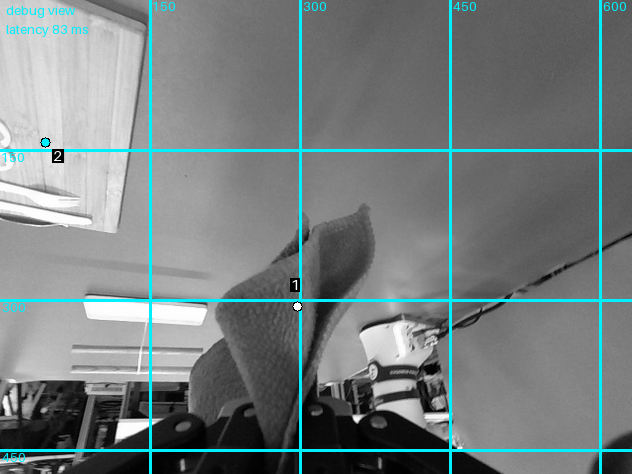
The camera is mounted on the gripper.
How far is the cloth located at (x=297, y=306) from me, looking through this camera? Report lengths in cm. Along the camera's viewing axis, the cloth located at (x=297, y=306) is 13.6 centimetres out.
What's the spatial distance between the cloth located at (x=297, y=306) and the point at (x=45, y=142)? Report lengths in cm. Measured in 3D, the distance from the cloth located at (x=297, y=306) to the point at (x=45, y=142) is 41.3 centimetres.
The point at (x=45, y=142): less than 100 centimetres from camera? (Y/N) Y
